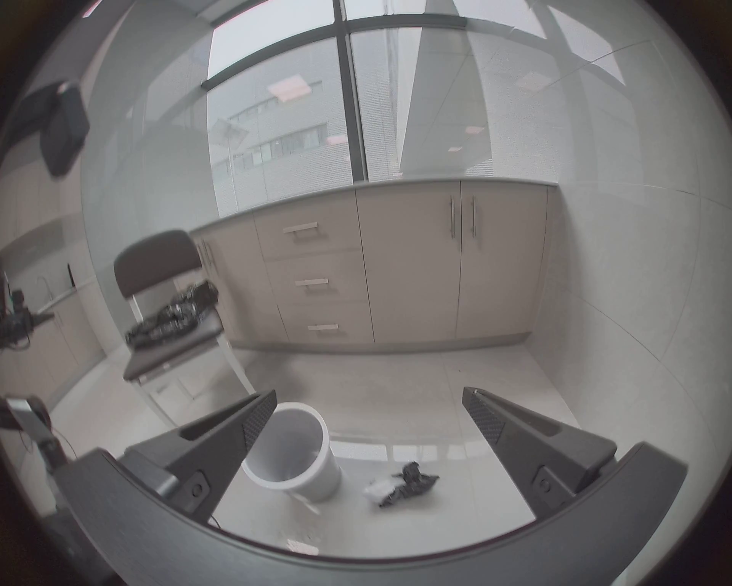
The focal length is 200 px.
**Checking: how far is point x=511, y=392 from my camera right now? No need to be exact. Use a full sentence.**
Point x=511, y=392 lies at roughly 65 cm from the camera.

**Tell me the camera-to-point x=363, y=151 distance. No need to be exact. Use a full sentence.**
The distance from the camera to point x=363, y=151 is 95 cm.

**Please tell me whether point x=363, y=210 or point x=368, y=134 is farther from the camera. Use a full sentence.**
Between point x=368, y=134 and point x=363, y=210, the one that lies farther from the camera is point x=368, y=134.

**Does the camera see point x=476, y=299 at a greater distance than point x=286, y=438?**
yes

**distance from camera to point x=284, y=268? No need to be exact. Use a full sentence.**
Point x=284, y=268 sits 81 cm from the camera.

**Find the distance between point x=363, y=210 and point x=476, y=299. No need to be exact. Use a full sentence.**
Measured in 3D, the distance from point x=363, y=210 to point x=476, y=299 is 58 cm.

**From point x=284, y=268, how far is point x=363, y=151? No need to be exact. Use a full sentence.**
The segment joining point x=284, y=268 and point x=363, y=151 has a length of 77 cm.

